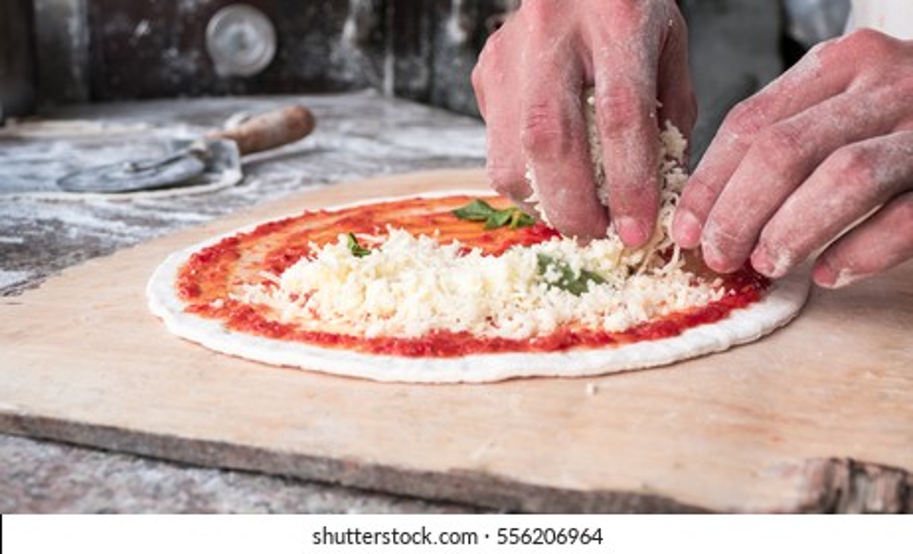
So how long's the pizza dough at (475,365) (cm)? 29.0
